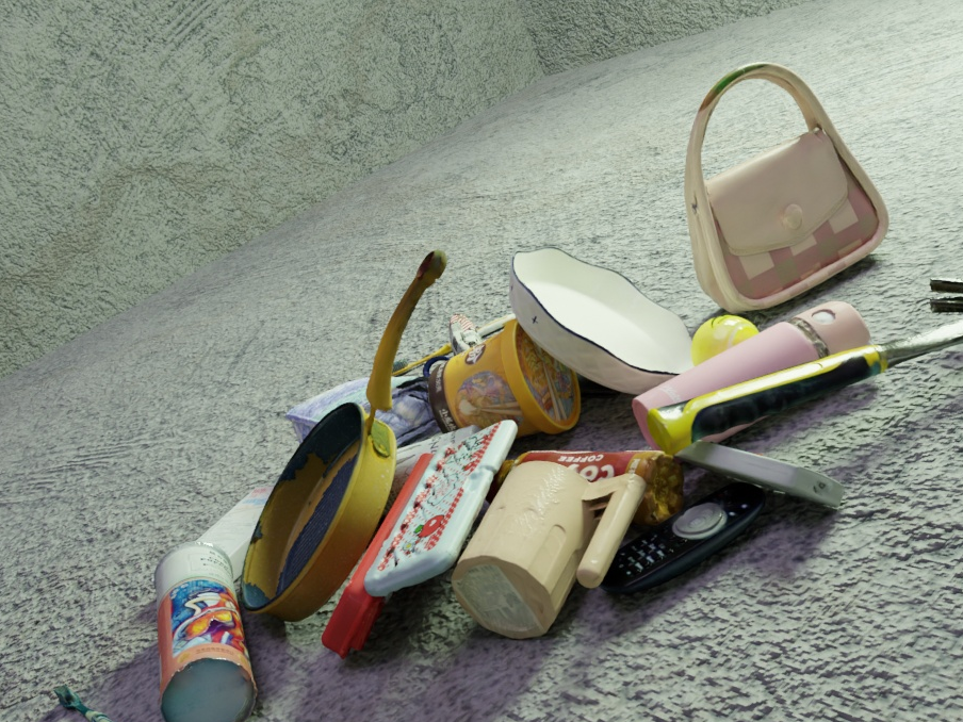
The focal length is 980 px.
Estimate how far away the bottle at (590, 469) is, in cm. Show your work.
Edges: (496, 484), (683, 484)
Actual size across the view ~ 15.0 cm
Size in pixels = 683 - 496 = 187 px
Depth = focal length * actual size / size in pixels = 980 * 15.0 / 187 = 78.6 cm
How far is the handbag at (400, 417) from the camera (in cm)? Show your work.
Edges: (285, 414), (433, 410)
Actual size across the view ~ 15.9 cm
Size in pixels = sqrt((433 - 285)**2 + (414 - 410)**2) = 148 px
Depth = focal length * actual size / size in pixels = 980 * 15.9 / 148 = 105.3 cm
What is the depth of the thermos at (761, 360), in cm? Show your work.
Edges: (638, 425), (859, 315)
Actual size across the view ~ 20.5 cm
Size in pixels = sqrt((859 - 638)**2 + (425 - 315)**2) = 247 px
Depth = focal length * actual size / size in pixels = 980 * 20.5 / 247 = 81.3 cm
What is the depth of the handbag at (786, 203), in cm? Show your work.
Edges: (766, 63), (766, 309)
Actual size across the view ~ 25.0 cm
Size in pixels = 309 - 63 = 246 px
Depth = focal length * actual size / size in pixels = 980 * 25.0 / 246 = 99.6 cm
